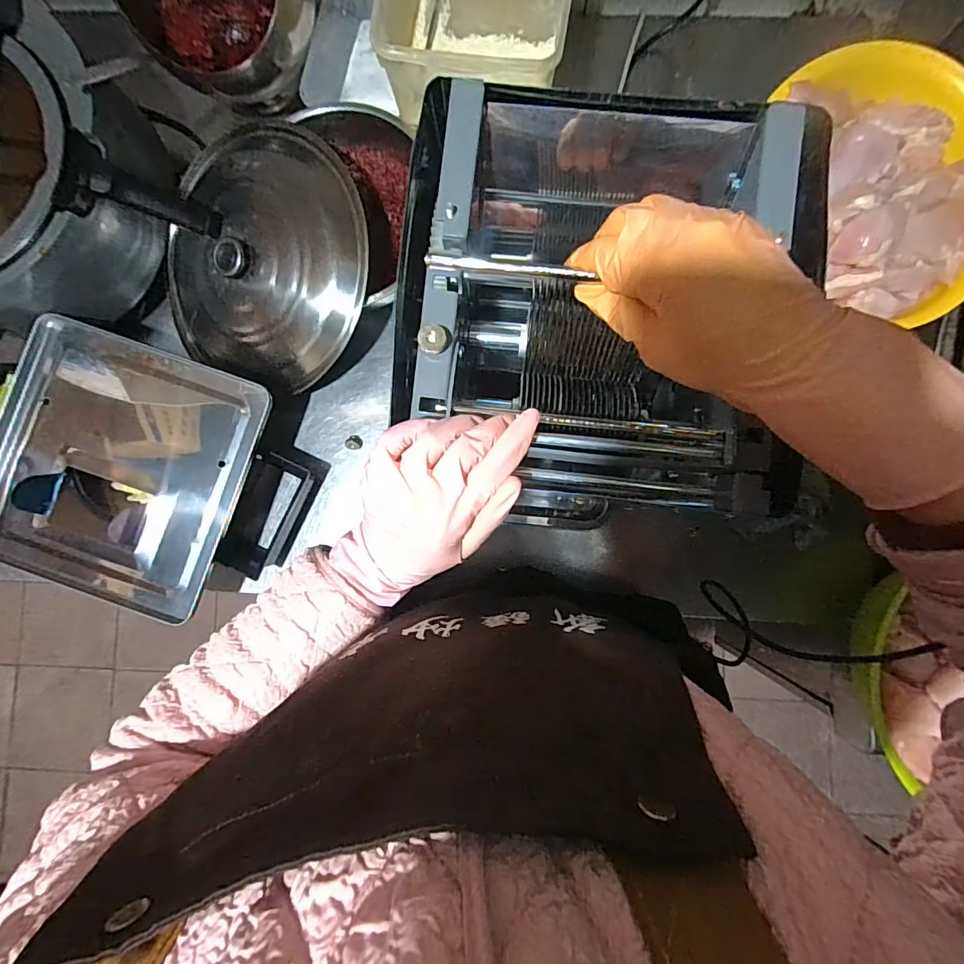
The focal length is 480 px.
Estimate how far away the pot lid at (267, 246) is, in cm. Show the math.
Endpoints: (275, 121), (275, 392)
Actual size ≈ 32.2 cm
Apparent size = 392 − 121 = 271 px
Depth = focal length × actual size ÷ apparent size = 480 × 32.2 ÷ 271 = 57.0 cm
